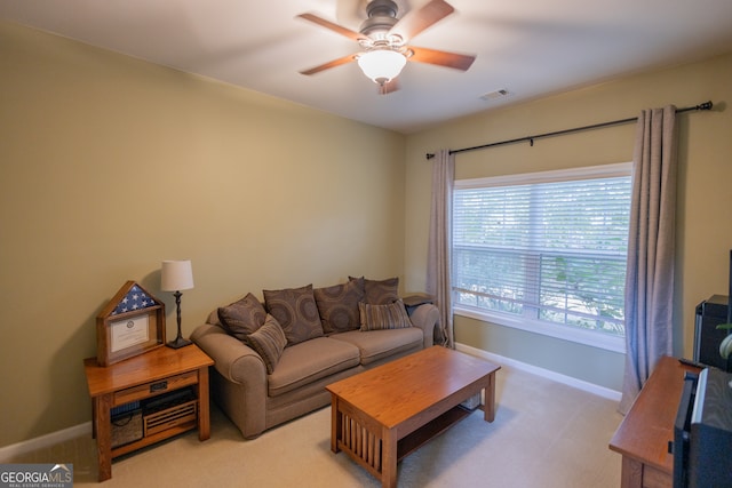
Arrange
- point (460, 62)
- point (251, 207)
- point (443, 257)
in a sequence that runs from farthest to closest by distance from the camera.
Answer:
point (443, 257) → point (251, 207) → point (460, 62)

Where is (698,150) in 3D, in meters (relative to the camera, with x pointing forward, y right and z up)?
(2.44, 2.39, 0.67)

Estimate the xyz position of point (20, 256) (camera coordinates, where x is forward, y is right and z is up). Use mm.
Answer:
(2109, -2151, -78)

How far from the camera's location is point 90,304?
7.70ft

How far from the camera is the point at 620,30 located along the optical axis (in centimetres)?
205

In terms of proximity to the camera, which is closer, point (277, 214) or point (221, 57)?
point (221, 57)

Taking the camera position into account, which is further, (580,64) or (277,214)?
(277,214)

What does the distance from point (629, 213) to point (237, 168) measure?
329 centimetres

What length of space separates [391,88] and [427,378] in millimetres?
2006

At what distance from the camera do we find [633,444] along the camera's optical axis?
1.38 metres

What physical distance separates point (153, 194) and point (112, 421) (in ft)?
5.10

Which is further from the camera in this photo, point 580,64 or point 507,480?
point 580,64

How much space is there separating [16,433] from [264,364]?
5.10 feet

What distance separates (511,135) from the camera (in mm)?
3455

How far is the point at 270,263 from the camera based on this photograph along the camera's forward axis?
3266 mm

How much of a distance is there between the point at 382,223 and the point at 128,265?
8.77 ft

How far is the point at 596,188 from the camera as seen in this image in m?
2.93

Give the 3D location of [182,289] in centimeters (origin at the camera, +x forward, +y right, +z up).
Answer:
(246, -133, -33)

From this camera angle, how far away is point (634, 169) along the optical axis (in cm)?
263

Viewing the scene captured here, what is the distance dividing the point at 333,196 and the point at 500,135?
1.87 metres

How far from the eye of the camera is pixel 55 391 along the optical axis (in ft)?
7.42

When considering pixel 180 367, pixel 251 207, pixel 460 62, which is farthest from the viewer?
pixel 251 207

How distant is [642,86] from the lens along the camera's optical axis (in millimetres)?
2666
